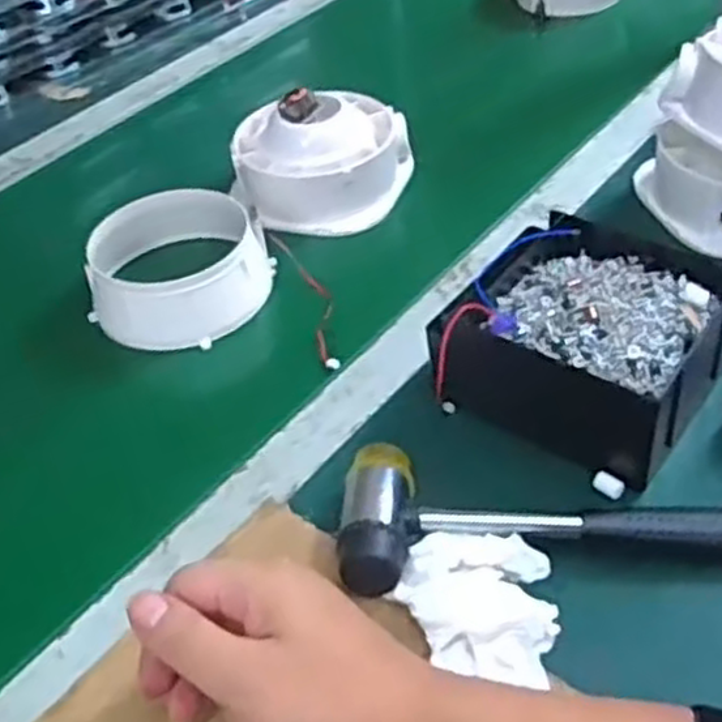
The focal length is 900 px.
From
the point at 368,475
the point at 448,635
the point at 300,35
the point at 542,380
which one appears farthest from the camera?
the point at 300,35

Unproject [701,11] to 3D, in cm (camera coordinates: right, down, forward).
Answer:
(35.4, -36.4, 91.9)

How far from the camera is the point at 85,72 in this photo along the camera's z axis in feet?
3.129

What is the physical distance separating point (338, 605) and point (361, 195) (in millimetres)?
404

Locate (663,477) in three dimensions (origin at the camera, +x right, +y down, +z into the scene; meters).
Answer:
(0.158, 0.060, 0.470)

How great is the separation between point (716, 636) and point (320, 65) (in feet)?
2.894

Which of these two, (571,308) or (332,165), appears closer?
(571,308)

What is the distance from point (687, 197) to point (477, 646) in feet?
1.234

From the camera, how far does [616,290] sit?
50.5 cm

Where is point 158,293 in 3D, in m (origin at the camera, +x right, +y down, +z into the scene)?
(-0.134, -0.045, 0.598)

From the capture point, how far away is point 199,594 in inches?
14.84

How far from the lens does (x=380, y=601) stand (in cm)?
44.5

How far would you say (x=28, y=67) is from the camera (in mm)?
916

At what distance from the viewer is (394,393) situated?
54.8cm

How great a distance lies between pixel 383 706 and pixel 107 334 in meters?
0.373

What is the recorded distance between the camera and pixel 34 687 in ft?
1.421

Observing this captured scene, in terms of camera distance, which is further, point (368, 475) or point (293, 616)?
point (368, 475)

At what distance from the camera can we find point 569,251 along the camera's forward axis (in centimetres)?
54.5

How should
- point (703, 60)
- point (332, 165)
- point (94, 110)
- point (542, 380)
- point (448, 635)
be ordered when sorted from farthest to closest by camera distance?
point (94, 110)
point (332, 165)
point (703, 60)
point (542, 380)
point (448, 635)

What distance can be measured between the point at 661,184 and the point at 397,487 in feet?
1.113

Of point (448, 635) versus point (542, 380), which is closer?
point (448, 635)

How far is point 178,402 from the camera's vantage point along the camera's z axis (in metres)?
0.612

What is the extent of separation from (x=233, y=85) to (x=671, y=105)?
0.628 m
